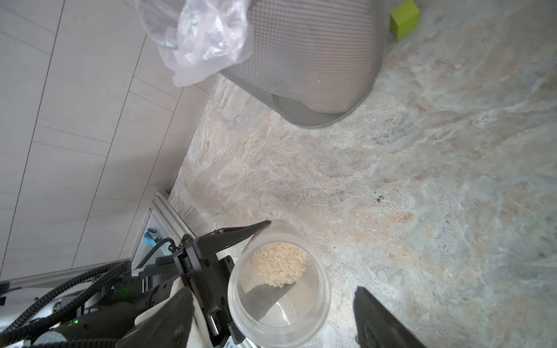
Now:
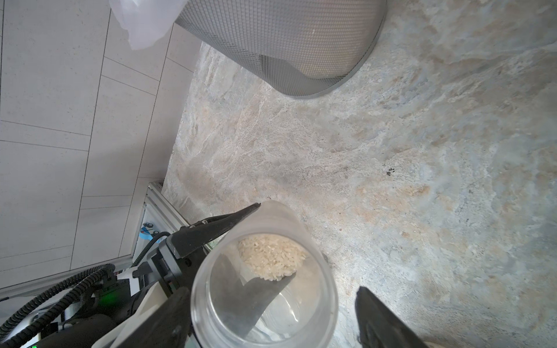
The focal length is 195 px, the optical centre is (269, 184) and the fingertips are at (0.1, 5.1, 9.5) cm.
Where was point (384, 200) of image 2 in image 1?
[374, 223]
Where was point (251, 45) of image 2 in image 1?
[268, 87]
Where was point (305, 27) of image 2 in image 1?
[314, 78]
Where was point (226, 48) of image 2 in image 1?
[246, 86]
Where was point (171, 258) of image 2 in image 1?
[195, 258]
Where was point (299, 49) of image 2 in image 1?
[308, 92]
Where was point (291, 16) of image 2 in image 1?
[304, 70]
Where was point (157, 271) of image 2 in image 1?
[181, 267]
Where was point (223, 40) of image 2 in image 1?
[245, 81]
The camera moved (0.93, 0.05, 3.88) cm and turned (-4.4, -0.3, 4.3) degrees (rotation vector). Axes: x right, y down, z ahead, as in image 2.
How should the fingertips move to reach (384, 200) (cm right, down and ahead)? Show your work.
In image 1: (374, 223)
Lens distortion: small
With the camera's turn undone = (374, 223) rotated by (4.4, 0.3, -4.3) degrees = (376, 200)
Shift in x = 376 - 384 = -8 px, too small to triangulate
Depth ~ 29.5 cm
Right of the camera = (x - centre x) * depth / focal length = (384 - 269) * 29.5 / 195 = 17.4 cm
Down from the camera = (y - centre y) * depth / focal length = (200 - 184) * 29.5 / 195 = 2.4 cm
Offset = (right, down, depth) - fingertips = (17.4, 2.4, 29.5) - (0.1, 5.1, 9.5) = (17.3, -2.7, 20.0) cm
Would closing now pinch that exact spot? no
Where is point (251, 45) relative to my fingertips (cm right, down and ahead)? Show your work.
In image 1: (268, 87)
Lens distortion: small
With the camera's turn undone = (268, 87) rotated by (4.4, 0.3, -4.3) degrees = (261, 68)
Shift in y = 68 - 45 = 23 px
Pixels from centre = 68 - 184 = -116 px
Depth = (focal length * move down - pixels from centre * move ahead) / shift = (195 * 0.05 - (-116) * 3.88) / 23 = (9.75 - (-450.08)) / 23 = 459.83 / 23 = 20.0 cm
Right of the camera ~ -1.9 cm
Down from the camera ~ -13.3 cm
Offset = (right, down, depth) - fingertips = (-1.9, -13.3, 20.0) - (0.1, 5.1, 9.5) = (-2.0, -18.4, 10.5) cm
Would closing now pinch that exact spot? no
